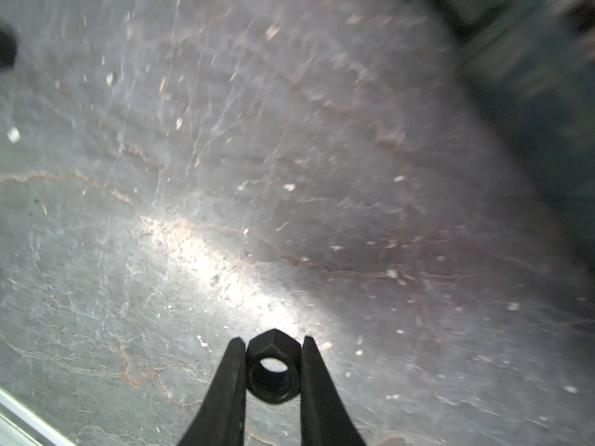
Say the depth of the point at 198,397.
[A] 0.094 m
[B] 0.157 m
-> B
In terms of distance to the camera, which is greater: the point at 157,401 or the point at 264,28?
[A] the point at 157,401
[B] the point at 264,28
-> A
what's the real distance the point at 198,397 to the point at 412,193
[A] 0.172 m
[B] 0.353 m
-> A
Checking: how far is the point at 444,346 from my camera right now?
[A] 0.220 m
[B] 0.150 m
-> B
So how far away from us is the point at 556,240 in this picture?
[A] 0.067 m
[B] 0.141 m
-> B
